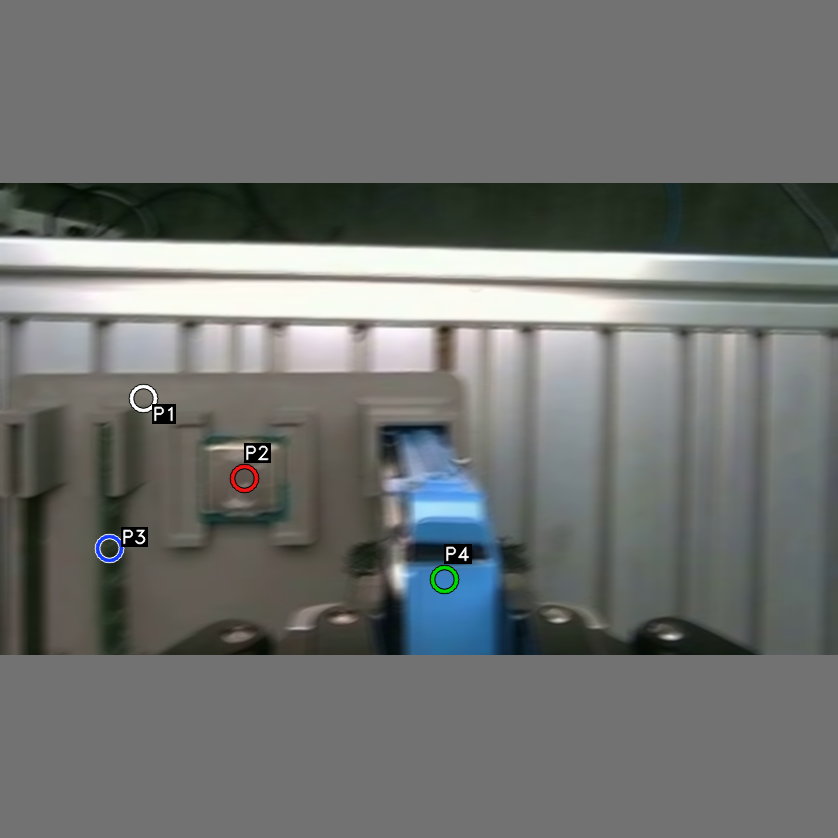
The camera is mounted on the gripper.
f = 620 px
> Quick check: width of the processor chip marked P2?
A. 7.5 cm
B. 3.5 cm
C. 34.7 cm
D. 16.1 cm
B
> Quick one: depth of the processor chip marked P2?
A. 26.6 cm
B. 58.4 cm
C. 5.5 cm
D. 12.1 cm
A
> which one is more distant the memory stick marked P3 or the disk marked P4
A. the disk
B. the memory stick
B
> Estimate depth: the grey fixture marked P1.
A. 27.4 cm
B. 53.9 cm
A
